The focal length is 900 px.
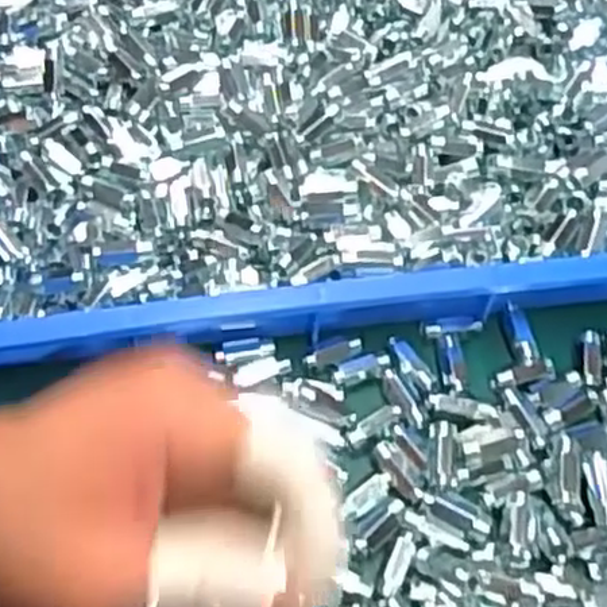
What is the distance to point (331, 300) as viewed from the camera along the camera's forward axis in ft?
1.291

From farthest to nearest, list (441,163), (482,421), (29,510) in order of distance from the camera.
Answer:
1. (441,163)
2. (482,421)
3. (29,510)

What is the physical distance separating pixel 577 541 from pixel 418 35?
0.262m

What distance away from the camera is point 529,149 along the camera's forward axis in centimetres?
46.7

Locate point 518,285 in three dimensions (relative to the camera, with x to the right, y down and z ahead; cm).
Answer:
(9.4, -0.9, 40.7)

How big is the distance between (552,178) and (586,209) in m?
0.027

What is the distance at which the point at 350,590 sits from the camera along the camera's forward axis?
36.8 cm

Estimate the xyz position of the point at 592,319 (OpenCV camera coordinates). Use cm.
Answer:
(13.7, 0.6, 44.2)

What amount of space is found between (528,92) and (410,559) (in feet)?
0.815

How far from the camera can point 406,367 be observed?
1.383ft

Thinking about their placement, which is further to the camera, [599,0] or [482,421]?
[599,0]

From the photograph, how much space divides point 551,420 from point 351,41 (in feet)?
0.719

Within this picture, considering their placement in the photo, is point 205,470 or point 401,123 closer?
point 205,470

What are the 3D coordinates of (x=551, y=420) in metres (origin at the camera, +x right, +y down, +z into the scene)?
(0.108, 0.049, 0.413)

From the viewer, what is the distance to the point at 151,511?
26.1 centimetres

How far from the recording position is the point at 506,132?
468 mm

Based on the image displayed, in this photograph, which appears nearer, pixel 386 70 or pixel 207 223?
pixel 207 223

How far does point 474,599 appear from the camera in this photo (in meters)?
0.366

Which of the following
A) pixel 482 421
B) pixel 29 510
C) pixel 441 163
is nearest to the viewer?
pixel 29 510

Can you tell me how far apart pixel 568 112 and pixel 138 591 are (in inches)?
13.22

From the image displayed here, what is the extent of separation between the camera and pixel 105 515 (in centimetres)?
25.8

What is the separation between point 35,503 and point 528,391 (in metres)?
0.237

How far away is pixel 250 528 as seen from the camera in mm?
273
